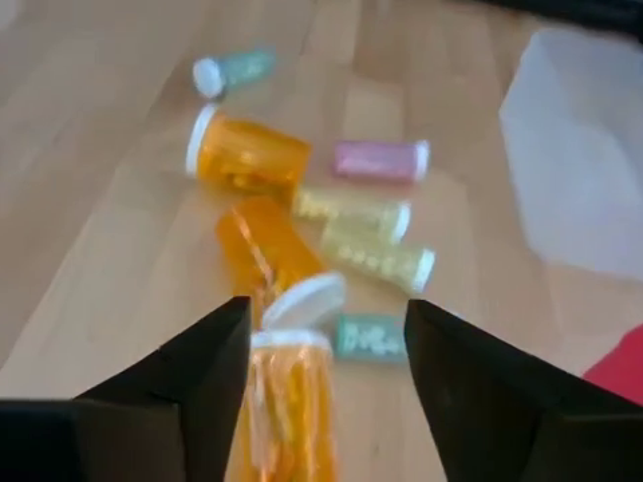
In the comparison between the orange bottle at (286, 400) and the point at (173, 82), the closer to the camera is the orange bottle at (286, 400).
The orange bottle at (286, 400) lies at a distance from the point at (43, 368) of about 11.7cm.
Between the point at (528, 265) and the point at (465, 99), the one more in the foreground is the point at (528, 265).
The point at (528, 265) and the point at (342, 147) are 14.5cm apart.
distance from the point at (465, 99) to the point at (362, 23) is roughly 13.9cm
